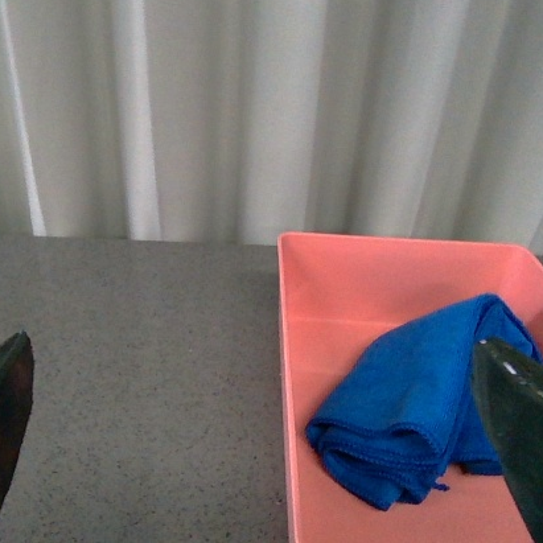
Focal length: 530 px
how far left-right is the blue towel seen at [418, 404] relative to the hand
6 inches right
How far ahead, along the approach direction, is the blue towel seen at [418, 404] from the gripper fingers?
~7 inches
